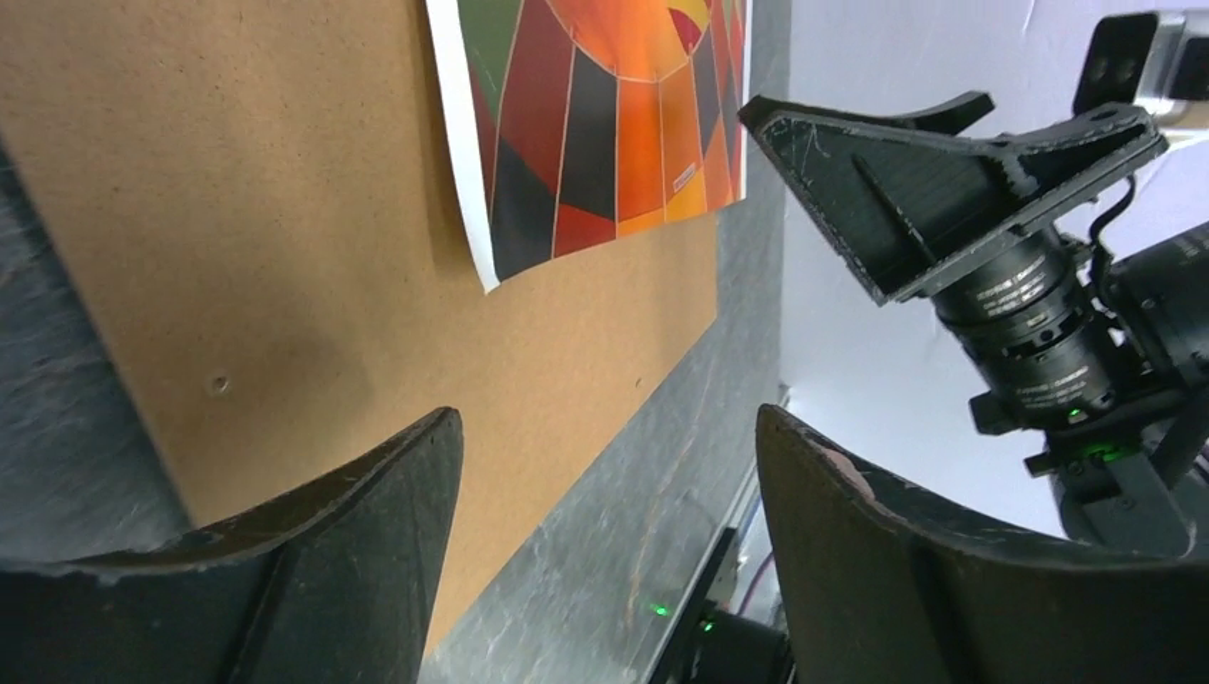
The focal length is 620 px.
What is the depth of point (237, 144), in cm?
11.9
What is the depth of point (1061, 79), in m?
0.449
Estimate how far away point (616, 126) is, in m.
0.249
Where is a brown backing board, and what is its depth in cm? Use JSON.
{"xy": [224, 128], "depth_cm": 11.6}
